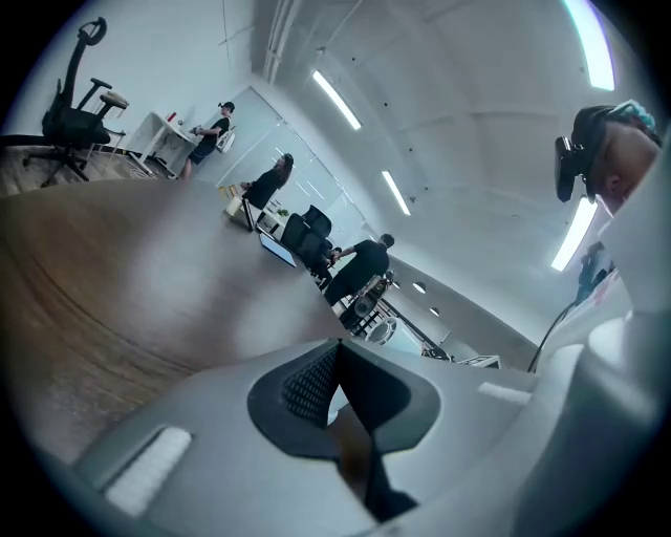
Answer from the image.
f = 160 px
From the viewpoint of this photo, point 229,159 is eight feet away.
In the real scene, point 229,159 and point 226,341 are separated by twelve feet, point to point.
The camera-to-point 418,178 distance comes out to eleven feet.
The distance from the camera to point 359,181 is thirteen feet.
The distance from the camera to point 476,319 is twelve feet.
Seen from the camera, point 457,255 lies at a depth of eleven feet.
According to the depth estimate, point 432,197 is twelve feet from the camera.
